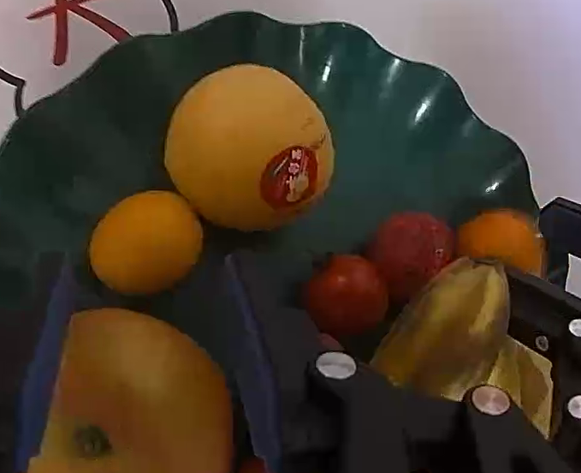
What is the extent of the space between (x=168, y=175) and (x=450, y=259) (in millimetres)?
104

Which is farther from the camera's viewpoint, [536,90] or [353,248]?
[536,90]

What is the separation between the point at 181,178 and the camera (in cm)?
15.9

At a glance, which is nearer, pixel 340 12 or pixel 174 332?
pixel 174 332

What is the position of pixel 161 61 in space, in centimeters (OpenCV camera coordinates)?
(-4.5, -6.3, 17.7)

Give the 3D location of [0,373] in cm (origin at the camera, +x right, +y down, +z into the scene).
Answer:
(-4.4, 2.4, 7.3)

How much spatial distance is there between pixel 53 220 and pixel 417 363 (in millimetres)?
117

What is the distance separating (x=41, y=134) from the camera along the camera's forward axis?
15.5 cm

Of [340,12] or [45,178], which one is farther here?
[340,12]

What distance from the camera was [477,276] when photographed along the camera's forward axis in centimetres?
12.6

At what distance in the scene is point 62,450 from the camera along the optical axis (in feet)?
0.36

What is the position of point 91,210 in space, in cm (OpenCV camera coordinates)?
(-6.5, -0.8, 16.5)

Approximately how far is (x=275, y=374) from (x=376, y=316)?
0.10m

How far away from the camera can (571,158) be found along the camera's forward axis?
0.890 ft

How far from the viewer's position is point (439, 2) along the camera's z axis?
27.0 centimetres

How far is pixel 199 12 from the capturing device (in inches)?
8.55

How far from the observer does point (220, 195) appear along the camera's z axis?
15.6 centimetres

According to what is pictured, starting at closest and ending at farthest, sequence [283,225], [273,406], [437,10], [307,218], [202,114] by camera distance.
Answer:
1. [273,406]
2. [202,114]
3. [283,225]
4. [307,218]
5. [437,10]

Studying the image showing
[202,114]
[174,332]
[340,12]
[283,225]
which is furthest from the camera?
[340,12]

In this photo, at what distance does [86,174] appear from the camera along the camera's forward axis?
16.4 cm

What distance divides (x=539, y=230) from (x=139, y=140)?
0.516ft

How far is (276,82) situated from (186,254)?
60 mm
